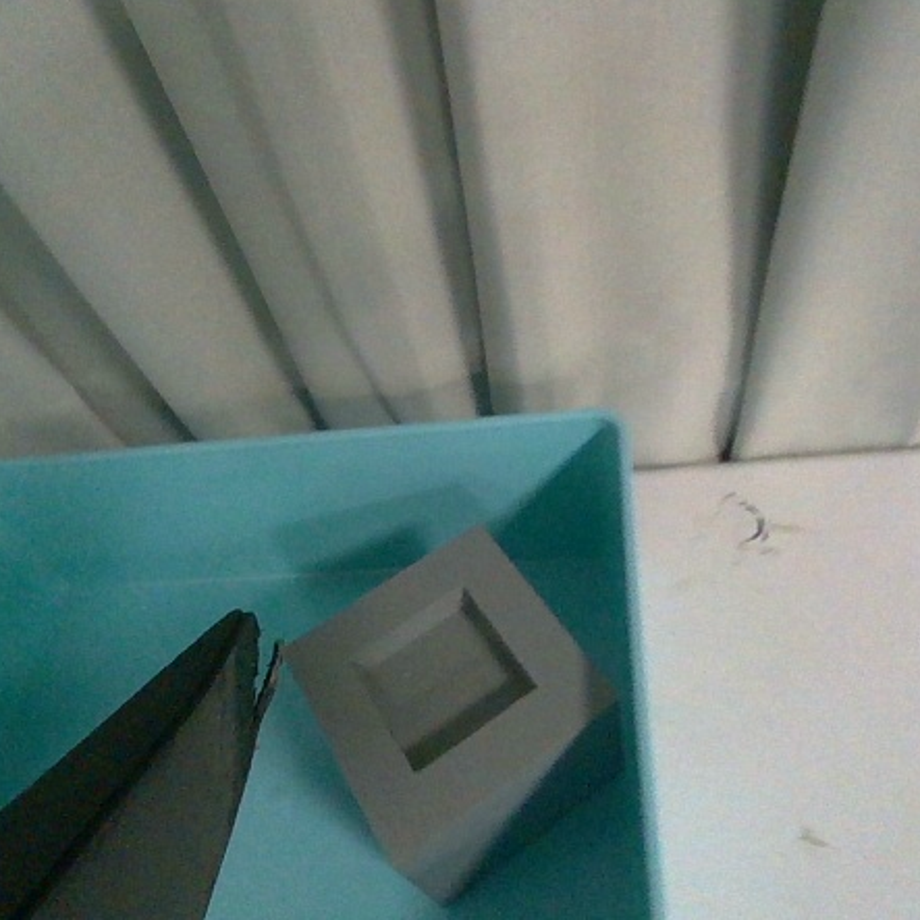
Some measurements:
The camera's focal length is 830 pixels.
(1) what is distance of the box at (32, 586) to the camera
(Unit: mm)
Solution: 426 mm
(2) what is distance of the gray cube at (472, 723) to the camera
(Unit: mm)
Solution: 290 mm
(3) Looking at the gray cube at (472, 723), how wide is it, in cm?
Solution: 9.0 cm
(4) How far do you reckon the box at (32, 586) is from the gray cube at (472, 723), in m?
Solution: 0.270 m
